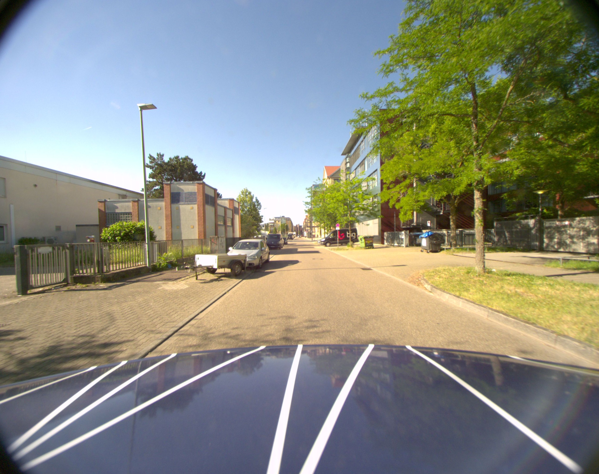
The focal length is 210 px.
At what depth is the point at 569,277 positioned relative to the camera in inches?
280

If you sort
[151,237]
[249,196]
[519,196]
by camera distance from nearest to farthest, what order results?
1. [151,237]
2. [519,196]
3. [249,196]

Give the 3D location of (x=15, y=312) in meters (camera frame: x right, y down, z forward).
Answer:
(-6.32, 1.61, 4.66)

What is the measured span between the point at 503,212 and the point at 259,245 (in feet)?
138

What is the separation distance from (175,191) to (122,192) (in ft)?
51.6

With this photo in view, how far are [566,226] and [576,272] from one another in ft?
26.7

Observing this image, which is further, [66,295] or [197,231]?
[197,231]

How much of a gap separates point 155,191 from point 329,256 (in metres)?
28.2

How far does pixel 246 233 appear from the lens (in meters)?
40.3

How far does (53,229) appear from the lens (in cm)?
1993

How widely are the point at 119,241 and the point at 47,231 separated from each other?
13218 mm

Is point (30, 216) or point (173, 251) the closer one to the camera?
point (173, 251)

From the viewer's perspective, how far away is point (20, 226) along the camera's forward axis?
17518 millimetres

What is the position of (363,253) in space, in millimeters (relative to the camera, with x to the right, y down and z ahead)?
(5321, 1207, 17711)

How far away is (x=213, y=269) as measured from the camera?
25.5 feet

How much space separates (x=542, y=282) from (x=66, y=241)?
33.9 m

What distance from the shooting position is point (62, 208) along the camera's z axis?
2071cm

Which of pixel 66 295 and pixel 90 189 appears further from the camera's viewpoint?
pixel 90 189

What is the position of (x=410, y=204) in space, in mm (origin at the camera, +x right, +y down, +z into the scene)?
(7370, -2322, 14127)

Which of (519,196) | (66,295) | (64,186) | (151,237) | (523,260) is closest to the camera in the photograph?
(66,295)

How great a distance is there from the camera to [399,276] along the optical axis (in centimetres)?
833

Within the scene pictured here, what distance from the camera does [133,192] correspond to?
29.6m

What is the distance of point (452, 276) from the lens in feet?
23.7
